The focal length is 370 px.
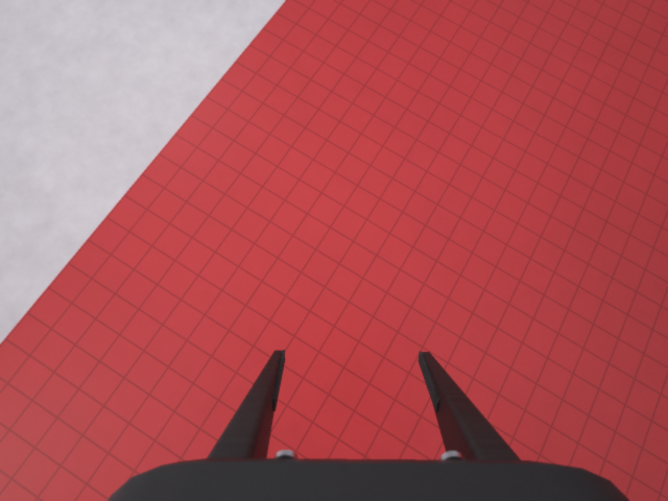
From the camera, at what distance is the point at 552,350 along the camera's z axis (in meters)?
0.264

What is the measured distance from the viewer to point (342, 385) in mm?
250

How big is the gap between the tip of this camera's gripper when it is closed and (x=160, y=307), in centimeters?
16.9

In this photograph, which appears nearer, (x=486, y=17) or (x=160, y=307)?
(x=160, y=307)

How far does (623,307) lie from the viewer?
275 millimetres

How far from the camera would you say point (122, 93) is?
991 mm

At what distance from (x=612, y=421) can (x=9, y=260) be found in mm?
1127

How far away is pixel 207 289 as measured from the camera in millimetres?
260

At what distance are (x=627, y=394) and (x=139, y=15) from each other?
1.331 metres

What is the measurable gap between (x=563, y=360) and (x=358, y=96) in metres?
0.250

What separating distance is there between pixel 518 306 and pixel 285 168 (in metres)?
0.199

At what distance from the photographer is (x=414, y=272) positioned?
271mm

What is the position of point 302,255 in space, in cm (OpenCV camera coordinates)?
(-2.3, 0.3, 27.0)

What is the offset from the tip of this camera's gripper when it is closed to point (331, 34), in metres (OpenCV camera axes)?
(-0.009, -0.222, 0.177)

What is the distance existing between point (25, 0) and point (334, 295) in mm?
1368

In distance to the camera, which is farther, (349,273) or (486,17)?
(486,17)

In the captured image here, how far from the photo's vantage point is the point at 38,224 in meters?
0.893

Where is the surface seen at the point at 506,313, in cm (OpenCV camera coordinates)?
(12.4, 4.5, 26.8)

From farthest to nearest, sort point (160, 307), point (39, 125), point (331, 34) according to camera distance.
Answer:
1. point (39, 125)
2. point (331, 34)
3. point (160, 307)

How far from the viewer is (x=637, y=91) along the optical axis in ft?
1.057

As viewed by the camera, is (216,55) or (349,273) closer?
(349,273)

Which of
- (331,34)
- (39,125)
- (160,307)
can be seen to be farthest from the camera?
(39,125)

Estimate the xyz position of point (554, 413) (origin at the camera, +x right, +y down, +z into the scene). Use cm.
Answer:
(14.9, 11.0, 25.3)

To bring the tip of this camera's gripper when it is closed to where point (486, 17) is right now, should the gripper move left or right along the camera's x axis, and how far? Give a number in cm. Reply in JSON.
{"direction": "right", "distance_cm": 12.9}

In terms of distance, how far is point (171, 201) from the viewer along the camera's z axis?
0.897ft

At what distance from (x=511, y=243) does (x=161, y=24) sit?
3.835 feet
